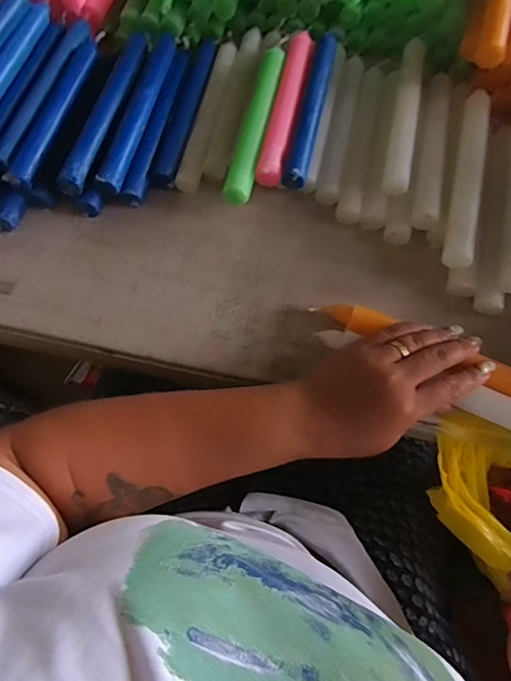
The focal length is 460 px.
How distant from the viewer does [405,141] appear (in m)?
0.411

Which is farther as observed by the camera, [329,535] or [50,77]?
[50,77]

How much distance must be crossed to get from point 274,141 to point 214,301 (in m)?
0.157

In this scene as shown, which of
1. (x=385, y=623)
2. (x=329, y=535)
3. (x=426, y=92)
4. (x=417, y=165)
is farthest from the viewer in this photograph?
(x=426, y=92)

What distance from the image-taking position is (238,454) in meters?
0.315

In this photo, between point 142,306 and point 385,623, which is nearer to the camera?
point 385,623

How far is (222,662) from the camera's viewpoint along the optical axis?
0.189 m

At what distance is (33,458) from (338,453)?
0.663 feet

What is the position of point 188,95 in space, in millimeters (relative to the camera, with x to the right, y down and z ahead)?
(-68, -249, 466)

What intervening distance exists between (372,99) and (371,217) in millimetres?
146

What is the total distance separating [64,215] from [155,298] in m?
0.134

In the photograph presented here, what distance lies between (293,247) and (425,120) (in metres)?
0.187

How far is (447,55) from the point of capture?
481mm

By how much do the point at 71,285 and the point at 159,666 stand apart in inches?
12.20

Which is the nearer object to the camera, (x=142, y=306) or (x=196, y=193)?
(x=142, y=306)

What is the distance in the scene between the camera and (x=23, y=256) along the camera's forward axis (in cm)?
41.7

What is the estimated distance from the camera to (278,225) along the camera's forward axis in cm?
41.5

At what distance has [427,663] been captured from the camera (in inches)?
8.82

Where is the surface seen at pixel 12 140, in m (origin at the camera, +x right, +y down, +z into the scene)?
(-0.222, -0.183, 0.419)

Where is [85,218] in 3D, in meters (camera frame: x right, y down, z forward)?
(-0.160, -0.114, 0.430)

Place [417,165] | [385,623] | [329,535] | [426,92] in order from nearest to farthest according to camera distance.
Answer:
[385,623] → [329,535] → [417,165] → [426,92]

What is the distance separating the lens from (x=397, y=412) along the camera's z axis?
1.004 feet

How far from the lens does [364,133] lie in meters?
0.446
